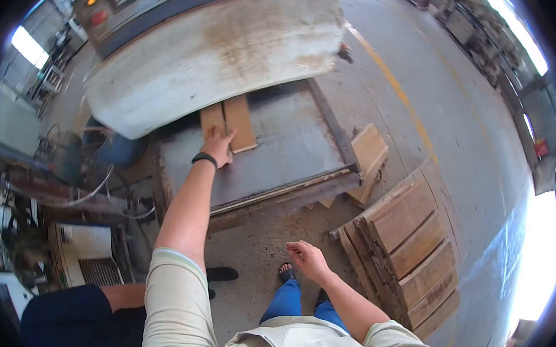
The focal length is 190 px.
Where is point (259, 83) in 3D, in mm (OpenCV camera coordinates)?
(-54, -279, 549)

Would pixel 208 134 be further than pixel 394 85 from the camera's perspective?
No

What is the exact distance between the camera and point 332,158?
60.3 cm

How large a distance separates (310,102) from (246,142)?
0.267 m

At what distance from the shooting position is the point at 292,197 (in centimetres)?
58.2

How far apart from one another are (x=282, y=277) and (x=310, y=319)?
764 mm

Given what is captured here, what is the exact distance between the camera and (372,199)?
4.557 ft

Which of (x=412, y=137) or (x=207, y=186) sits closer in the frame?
(x=207, y=186)

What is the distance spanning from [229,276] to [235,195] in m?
1.016

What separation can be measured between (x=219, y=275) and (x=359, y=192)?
120.4 cm

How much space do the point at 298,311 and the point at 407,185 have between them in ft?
3.311

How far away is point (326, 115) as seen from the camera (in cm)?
63.6

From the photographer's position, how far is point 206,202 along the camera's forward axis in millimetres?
391

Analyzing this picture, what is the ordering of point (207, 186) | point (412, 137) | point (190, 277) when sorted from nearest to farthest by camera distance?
1. point (190, 277)
2. point (207, 186)
3. point (412, 137)

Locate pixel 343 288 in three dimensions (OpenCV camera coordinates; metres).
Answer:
(0.173, 0.296, 0.418)

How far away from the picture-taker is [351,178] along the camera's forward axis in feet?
1.962

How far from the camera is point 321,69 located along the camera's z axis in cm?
56.6

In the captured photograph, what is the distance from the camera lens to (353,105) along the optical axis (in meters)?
1.579

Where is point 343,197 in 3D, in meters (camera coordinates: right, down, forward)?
(0.471, 0.171, 1.326)

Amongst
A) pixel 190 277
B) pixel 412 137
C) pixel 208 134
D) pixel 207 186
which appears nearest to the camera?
pixel 190 277

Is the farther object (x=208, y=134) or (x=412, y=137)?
(x=412, y=137)

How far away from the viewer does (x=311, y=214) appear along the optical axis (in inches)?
54.29

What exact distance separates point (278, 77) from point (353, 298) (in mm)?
664
